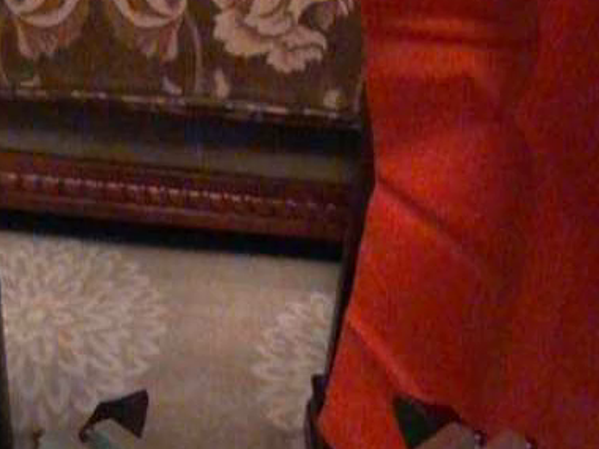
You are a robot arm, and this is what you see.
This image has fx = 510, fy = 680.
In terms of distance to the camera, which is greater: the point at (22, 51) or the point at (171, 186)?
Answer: the point at (171, 186)
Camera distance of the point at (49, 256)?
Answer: ~98 centimetres
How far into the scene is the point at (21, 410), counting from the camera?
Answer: ~69 centimetres
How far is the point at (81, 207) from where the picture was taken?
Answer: ~94 centimetres
